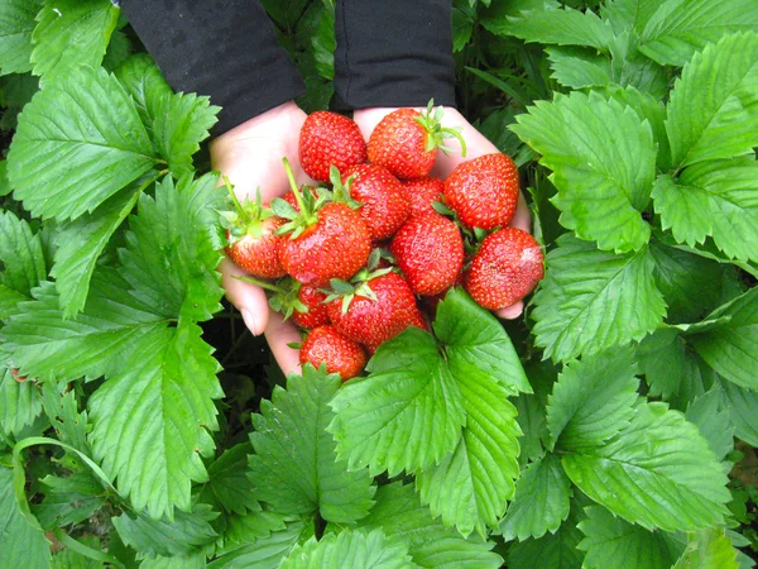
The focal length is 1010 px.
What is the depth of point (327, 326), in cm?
59.7
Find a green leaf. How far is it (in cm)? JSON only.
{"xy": [157, 420], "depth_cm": 55.9}
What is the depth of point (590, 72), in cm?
64.8
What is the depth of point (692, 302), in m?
0.62
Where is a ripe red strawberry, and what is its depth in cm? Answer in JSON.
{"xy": [377, 310], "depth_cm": 56.9}
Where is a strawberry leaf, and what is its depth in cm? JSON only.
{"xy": [653, 472], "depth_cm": 57.2}
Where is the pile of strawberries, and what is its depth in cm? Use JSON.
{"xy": [382, 235], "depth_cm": 60.2}
